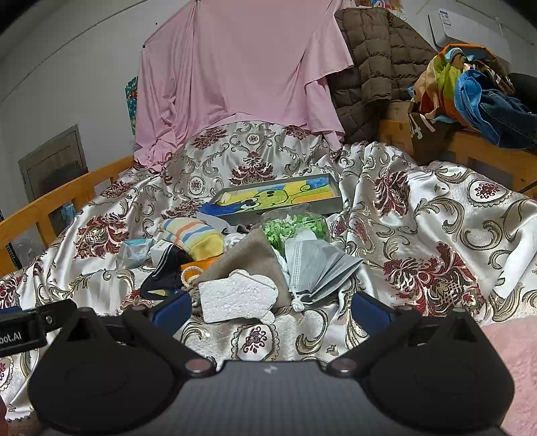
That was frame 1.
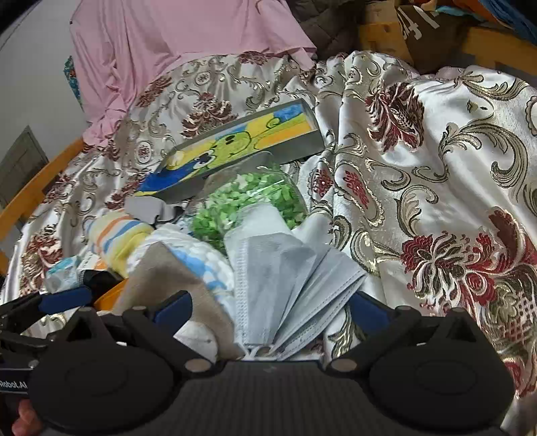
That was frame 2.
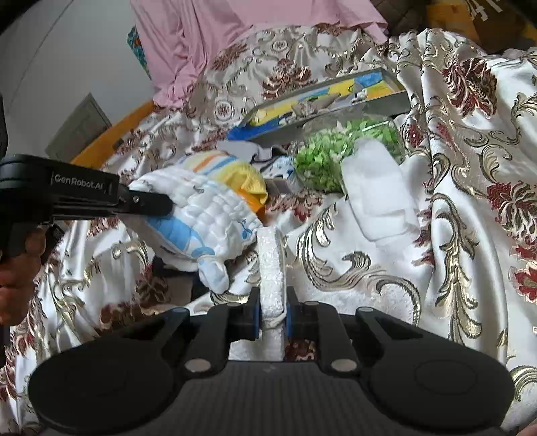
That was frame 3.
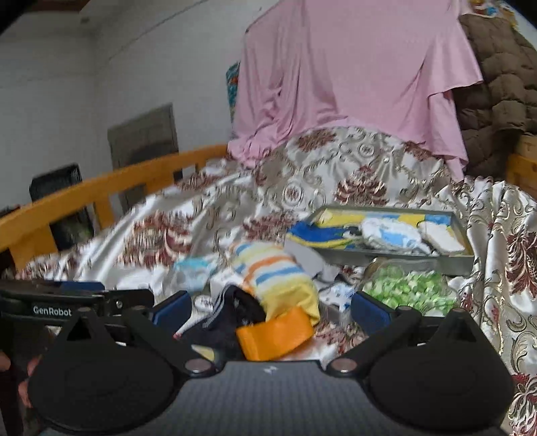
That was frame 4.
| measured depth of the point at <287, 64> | 42.1 inches. |
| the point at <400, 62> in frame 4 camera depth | 33.0 inches. |
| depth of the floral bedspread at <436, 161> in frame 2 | 9.4 inches. |
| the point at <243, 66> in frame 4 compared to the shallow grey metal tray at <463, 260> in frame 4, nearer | The shallow grey metal tray at <463, 260> in frame 4. |
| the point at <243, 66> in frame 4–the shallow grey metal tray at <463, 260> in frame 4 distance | 53.4 inches. |
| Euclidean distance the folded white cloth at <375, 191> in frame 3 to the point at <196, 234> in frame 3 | 6.5 inches. |
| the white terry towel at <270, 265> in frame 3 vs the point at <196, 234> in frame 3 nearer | The white terry towel at <270, 265> in frame 3. |
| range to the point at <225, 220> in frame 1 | 22.6 inches. |
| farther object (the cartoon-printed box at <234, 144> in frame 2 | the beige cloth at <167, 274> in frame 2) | The cartoon-printed box. |
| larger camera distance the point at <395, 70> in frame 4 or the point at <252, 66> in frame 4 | The point at <252, 66> in frame 4. |
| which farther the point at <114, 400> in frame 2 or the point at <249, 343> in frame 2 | The point at <249, 343> in frame 2. |
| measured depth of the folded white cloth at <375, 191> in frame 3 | 8.6 inches. |
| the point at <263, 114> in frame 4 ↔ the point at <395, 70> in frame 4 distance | 28.4 inches. |
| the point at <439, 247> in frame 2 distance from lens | 7.2 inches. |
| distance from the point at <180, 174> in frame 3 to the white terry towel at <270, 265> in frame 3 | 5.0 inches. |
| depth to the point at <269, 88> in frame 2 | 24.2 inches. |
